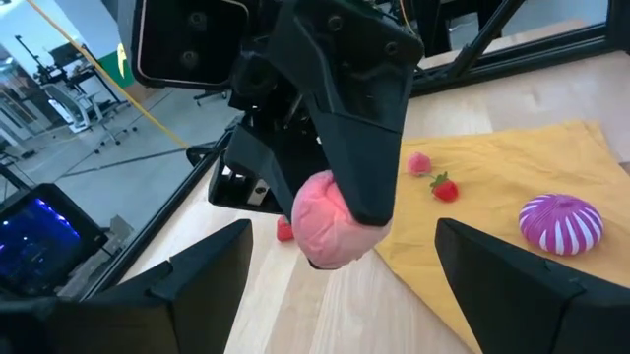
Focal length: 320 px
1. Would a gripper moving from the pink ball seen at [336, 240] to the purple striped ball seen at [561, 224] need to go rightward in the frame?
Yes.
2. If the camera's view of one object were obstructed by the other after lining them up, which would be doing the obstructing, the pink ball seen at [336, 240] or the purple striped ball seen at [561, 224]?
The pink ball.
3. If the purple striped ball seen at [561, 224] slid into the pink ball seen at [336, 240], which way would the pink ball seen at [336, 240] get knocked from the camera's view, right or left?
Left.
4. Applying a synthetic depth-of-field filter focused right near the lens, which would lose more detail, the pink ball seen at [336, 240] or the purple striped ball seen at [561, 224]?
The purple striped ball.
5. If the strawberry seen at [445, 191] were pushed to the left in the image, would it end up nearer the photo's centre?
Yes.
